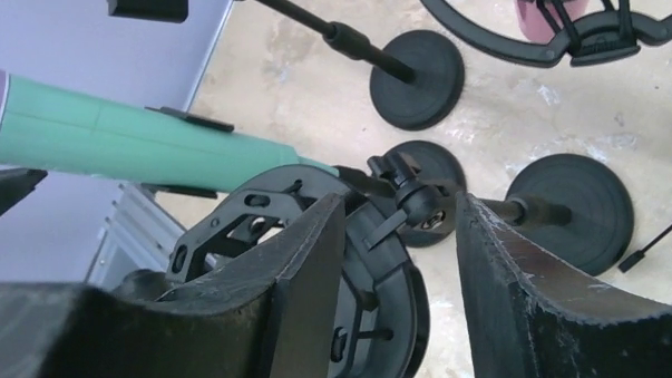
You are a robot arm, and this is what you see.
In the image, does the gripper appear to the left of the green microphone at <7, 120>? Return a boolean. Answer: False
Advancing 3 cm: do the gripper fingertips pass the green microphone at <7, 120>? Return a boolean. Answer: False
